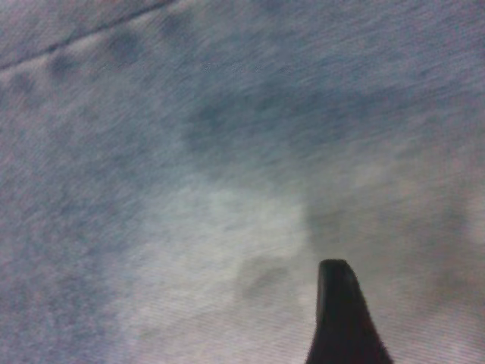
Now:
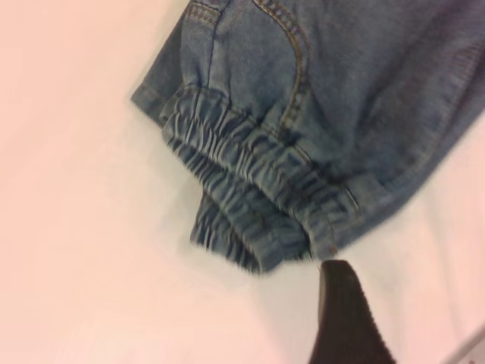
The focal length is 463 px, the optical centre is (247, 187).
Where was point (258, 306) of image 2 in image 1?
out of view
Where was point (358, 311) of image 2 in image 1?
on the gripper
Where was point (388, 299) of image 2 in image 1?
out of view
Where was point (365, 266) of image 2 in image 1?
out of view
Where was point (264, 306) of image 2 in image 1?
out of view
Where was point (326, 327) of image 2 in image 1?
on the gripper
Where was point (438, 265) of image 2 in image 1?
out of view
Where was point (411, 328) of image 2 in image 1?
out of view
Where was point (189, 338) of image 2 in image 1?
out of view
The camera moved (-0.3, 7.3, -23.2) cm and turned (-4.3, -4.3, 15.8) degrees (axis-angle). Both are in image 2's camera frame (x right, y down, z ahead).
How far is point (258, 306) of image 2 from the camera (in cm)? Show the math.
Same point in image 1: out of view, so can't triangulate
Estimated depth ≈ 36.7 cm
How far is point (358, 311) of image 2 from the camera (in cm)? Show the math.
Same point in image 1: it moves with the camera, so can't triangulate
Estimated depth ≈ 9.9 cm
